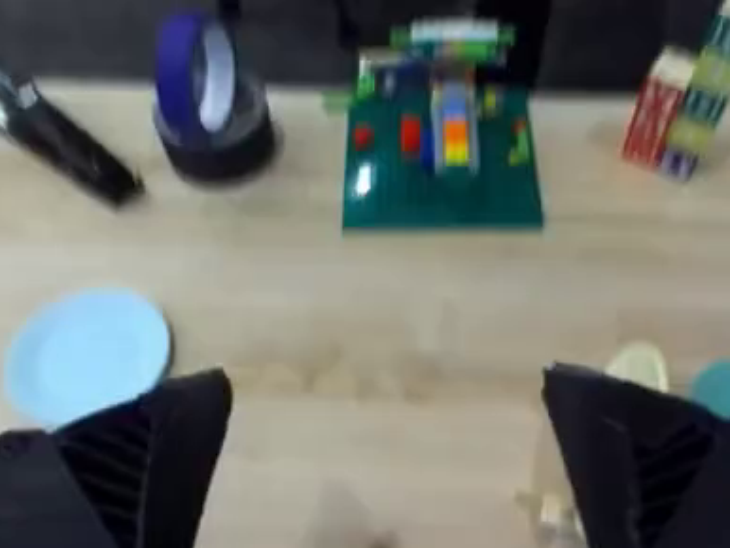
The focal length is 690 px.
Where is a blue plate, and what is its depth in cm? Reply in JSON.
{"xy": [91, 350], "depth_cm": 49.7}
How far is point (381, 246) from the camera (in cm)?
54.4
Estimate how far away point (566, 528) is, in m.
0.418
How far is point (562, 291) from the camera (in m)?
0.515
